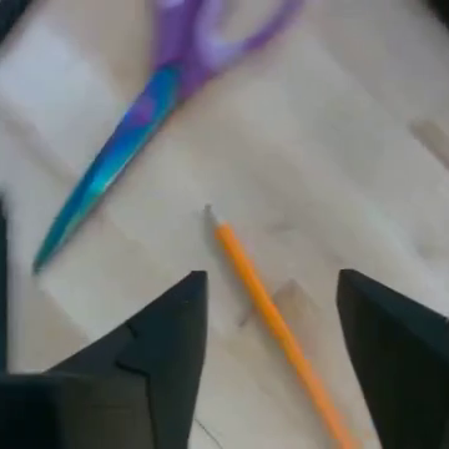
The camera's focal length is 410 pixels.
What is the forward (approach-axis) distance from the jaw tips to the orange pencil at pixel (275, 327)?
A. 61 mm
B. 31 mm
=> A
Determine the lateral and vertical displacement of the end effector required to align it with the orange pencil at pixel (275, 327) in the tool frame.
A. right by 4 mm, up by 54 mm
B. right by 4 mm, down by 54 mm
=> B
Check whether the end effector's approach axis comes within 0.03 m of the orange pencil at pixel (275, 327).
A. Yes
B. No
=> B
